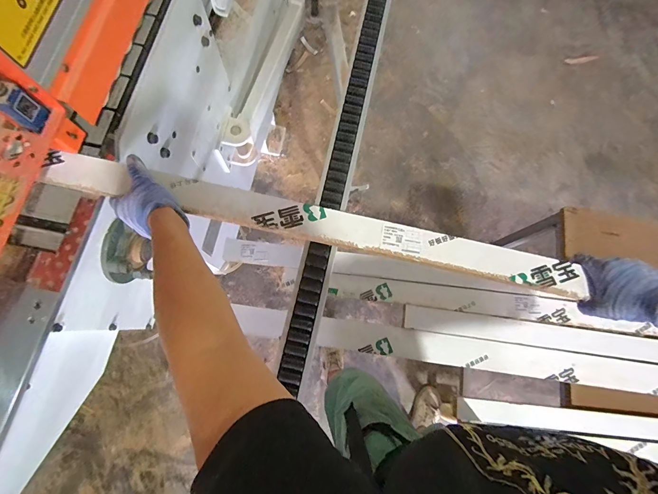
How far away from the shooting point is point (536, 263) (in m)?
0.472

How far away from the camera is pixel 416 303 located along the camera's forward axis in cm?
67.2

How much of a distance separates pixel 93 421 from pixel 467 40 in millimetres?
2788

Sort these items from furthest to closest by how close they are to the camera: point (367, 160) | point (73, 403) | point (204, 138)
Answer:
point (367, 160), point (204, 138), point (73, 403)

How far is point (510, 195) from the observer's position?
159.0 centimetres

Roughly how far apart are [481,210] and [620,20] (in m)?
1.247

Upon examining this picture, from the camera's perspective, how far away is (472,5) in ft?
6.099

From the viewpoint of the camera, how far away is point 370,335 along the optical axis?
67.1 centimetres

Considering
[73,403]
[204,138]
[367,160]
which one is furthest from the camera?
[367,160]

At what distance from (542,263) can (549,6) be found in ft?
7.532

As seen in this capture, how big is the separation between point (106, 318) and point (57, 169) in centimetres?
27.1

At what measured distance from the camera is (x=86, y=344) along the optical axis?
2.050ft

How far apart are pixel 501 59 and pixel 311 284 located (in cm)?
203.3

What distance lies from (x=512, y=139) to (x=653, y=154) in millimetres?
720

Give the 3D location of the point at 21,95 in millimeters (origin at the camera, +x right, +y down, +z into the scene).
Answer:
(-367, -180, 375)

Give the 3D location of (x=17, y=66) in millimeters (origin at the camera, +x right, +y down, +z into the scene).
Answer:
(-347, -201, 350)

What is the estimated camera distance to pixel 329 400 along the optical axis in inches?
34.62

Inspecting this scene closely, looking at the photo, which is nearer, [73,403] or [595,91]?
[73,403]

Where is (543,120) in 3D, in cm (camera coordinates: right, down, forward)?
(116.5, -68.4, 170.5)

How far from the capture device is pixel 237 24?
985 millimetres

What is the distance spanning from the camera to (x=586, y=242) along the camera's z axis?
2.490 feet

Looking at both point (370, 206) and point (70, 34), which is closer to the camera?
point (70, 34)

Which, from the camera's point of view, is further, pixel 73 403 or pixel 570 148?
pixel 570 148
